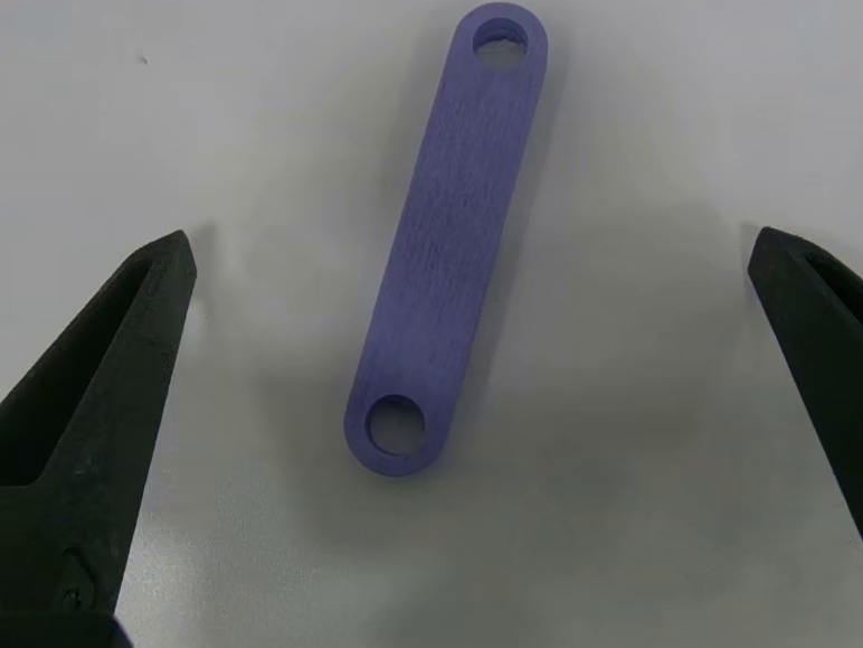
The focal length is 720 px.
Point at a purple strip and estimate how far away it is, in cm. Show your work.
Position in the image: (481, 118)
Edge pixels: (382, 474), (513, 5)
Apparent span = sqrt((513 - 382)^2 + (474 - 5)^2) = 487 px
Physical span ≈ 8.8 cm
Distance from the camera = focal length * physical span / apparent span = 720 * 8.8 / 487 = 13.0 cm
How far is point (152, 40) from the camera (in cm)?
14.6
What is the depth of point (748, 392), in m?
0.125
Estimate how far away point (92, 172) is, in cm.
14.1
